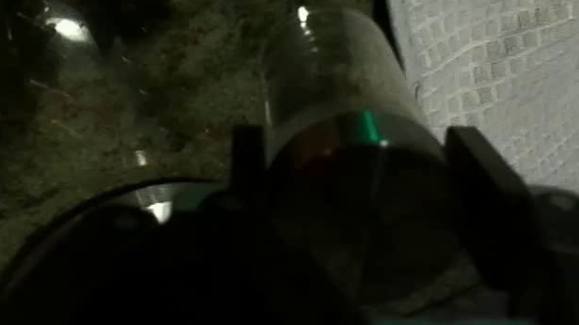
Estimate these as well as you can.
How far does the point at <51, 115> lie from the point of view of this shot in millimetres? Approximately 348 mm
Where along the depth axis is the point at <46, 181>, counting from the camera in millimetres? Approximately 372 mm
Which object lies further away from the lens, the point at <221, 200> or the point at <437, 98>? The point at <437, 98>
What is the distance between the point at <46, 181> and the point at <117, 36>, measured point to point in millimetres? Approximately 94 mm
